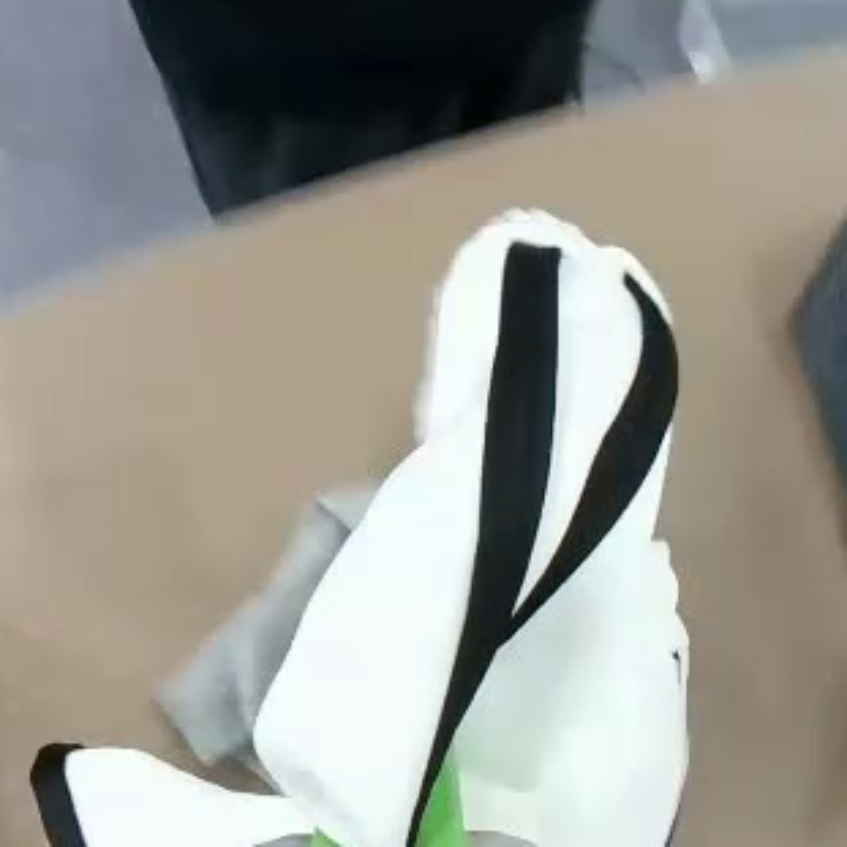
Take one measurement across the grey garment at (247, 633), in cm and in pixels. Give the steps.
Real span ~ 12.4 cm
Edge pixels: (193, 747), (309, 504)
Span in pixels = sqrt((309 - 193)**2 + (747 - 504)**2) = 269 px
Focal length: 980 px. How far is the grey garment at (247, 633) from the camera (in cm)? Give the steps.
Depth = focal length * real span / span in pixels = 980 * 12.4 / 269 = 45.2 cm
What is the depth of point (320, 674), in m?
0.125
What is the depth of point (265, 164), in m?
0.644
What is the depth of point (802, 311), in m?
0.432
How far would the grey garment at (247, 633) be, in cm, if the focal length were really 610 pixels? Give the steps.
Depth = focal length * real span / span in pixels = 610 * 12.4 / 269 = 28.1 cm
